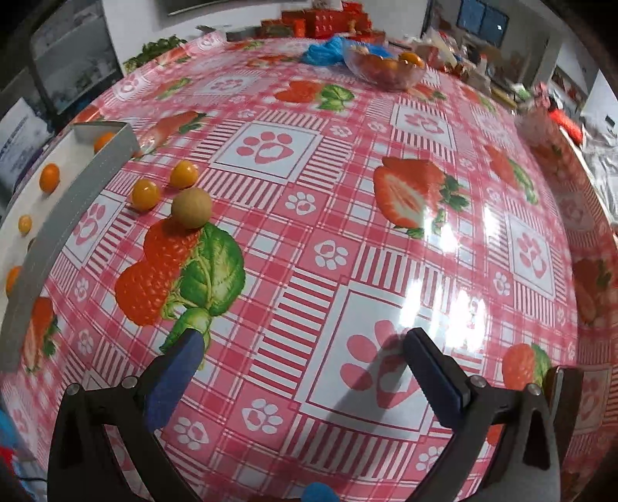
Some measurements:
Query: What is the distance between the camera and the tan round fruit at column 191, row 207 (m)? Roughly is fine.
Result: 0.13 meters
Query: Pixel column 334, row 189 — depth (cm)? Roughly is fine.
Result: 16 centimeters
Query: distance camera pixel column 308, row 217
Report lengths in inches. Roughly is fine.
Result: 6 inches
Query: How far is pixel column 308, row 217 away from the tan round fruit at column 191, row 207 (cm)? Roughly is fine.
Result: 7 centimeters
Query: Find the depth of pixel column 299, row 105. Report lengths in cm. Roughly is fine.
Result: 21 centimeters
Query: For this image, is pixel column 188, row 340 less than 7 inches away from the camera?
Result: yes
